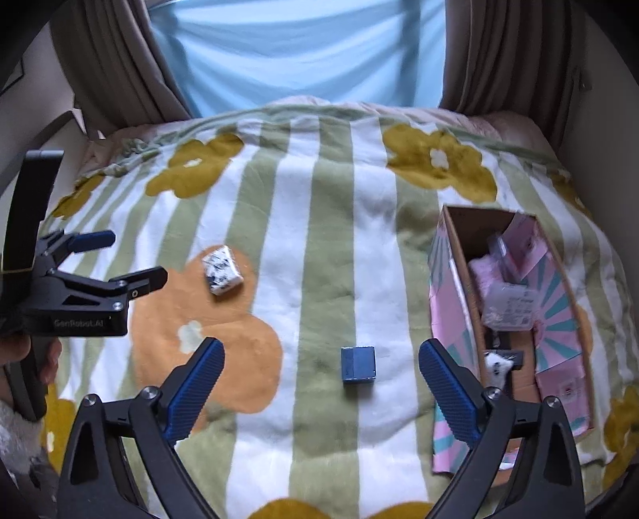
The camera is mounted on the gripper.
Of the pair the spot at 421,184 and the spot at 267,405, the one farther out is the spot at 421,184.
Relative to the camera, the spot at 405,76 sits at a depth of 64 cm.
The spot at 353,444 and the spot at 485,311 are 22 cm apart.
